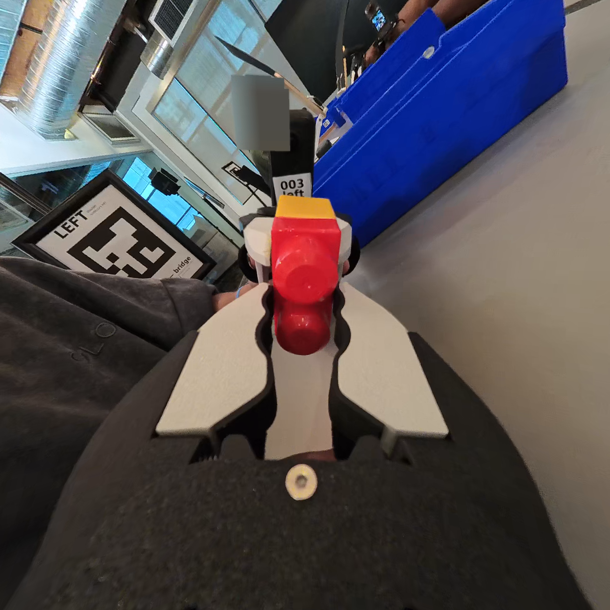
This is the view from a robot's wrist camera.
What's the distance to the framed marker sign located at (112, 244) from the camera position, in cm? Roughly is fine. 59 cm.
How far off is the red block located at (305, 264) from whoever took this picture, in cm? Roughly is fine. 11 cm.
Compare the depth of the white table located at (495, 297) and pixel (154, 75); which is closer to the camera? The white table located at (495, 297).
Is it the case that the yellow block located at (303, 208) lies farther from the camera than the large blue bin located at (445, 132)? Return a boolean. False
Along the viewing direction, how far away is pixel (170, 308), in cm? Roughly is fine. 41 cm.
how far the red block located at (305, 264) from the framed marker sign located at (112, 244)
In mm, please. 669 mm.
